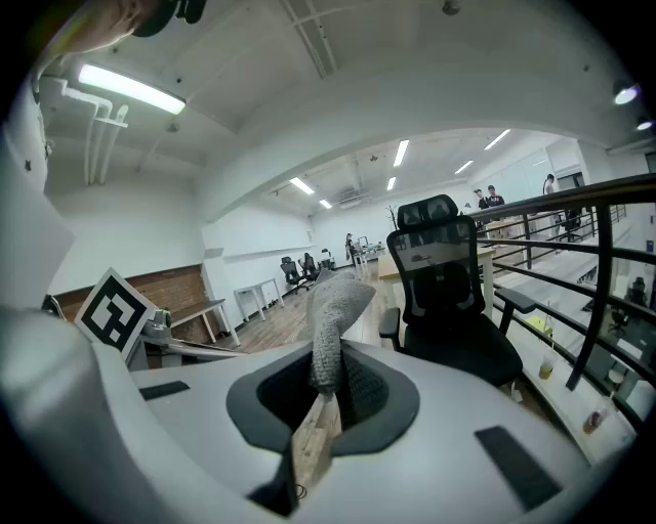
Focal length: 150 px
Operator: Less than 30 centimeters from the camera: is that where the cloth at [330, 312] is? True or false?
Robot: true
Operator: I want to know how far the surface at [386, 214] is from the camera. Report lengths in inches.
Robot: 221.2 inches
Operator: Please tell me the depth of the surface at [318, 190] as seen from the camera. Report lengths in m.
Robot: 5.230 meters
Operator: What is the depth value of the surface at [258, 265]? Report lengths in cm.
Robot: 376.7 centimeters
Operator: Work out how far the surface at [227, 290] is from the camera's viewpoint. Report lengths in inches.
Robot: 105.2 inches
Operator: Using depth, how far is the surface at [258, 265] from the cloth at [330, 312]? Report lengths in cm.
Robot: 410.8 centimeters
